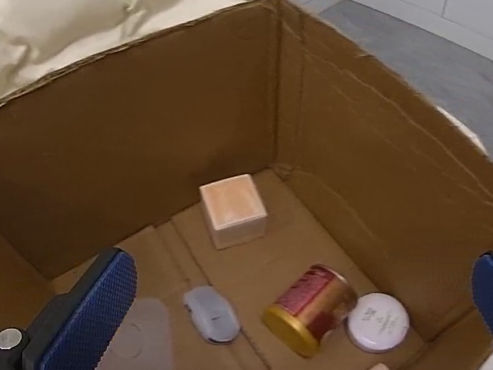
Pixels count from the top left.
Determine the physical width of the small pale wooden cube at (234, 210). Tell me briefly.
Looks like 5.6 cm.
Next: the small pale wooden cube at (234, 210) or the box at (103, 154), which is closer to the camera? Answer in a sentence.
The box is closest.
